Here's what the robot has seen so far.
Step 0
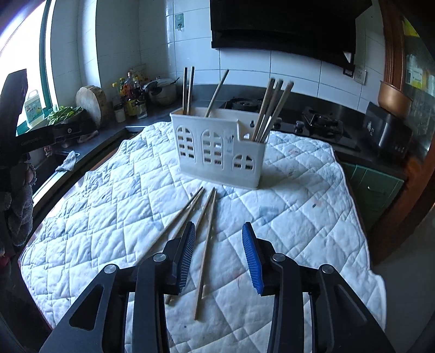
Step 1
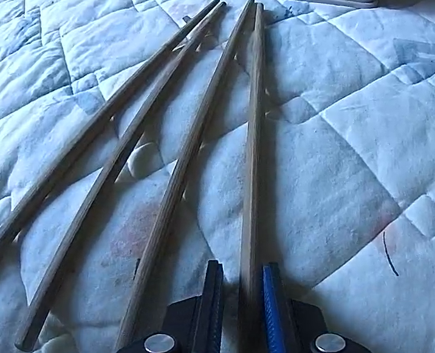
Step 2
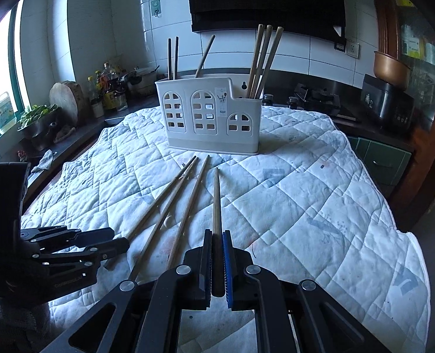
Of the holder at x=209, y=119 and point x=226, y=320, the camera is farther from the holder at x=209, y=119.
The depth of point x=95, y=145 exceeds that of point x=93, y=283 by 0.358m.
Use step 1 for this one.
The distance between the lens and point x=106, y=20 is 0.254m.
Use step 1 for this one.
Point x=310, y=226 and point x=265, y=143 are 0.046m apart.
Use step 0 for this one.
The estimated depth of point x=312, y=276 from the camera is 0.062m.
